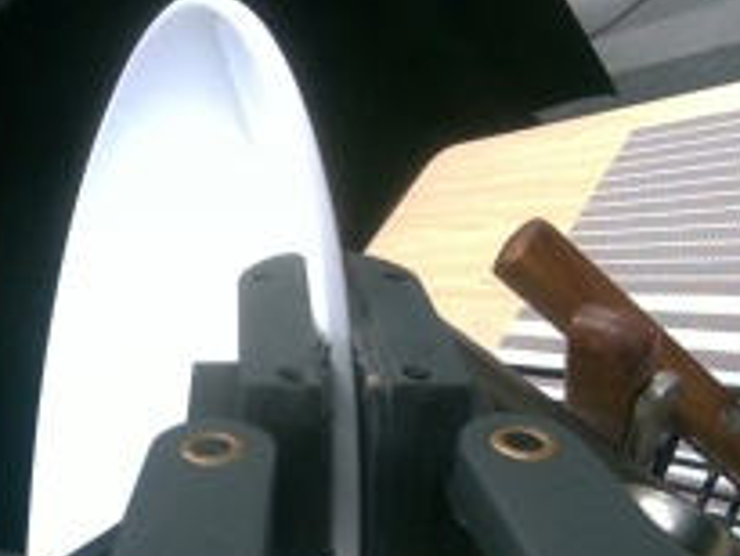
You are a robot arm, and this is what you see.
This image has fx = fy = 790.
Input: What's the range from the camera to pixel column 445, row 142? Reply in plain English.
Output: 175.3 centimetres.
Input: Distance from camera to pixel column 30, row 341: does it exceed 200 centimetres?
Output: Nope
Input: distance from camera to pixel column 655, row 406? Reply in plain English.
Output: Approximately 16.7 centimetres.
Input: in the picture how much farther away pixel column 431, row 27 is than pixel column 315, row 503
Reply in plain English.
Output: 153.0 centimetres, approximately.
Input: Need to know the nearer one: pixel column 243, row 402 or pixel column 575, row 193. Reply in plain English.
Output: pixel column 243, row 402
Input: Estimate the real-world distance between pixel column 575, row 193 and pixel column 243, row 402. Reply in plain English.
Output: It's about 51.8 centimetres.
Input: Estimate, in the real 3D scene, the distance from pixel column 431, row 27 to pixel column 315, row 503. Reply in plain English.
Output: Looks like 162.3 centimetres.
